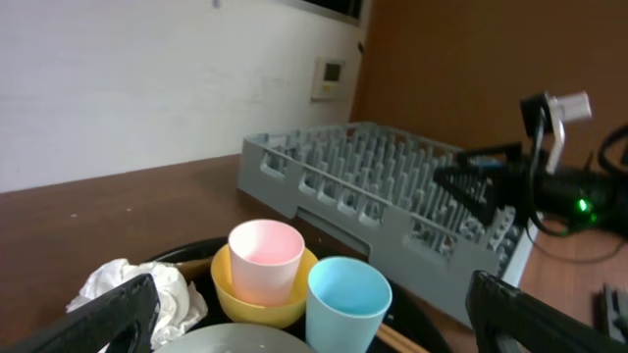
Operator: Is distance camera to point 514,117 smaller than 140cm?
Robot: Yep.
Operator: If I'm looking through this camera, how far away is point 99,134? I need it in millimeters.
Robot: 556mm.
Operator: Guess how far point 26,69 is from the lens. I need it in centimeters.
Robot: 45.5cm.
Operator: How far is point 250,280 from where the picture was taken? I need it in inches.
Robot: 11.8in.
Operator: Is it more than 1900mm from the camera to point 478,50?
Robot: Nope.
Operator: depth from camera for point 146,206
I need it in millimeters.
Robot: 517mm.
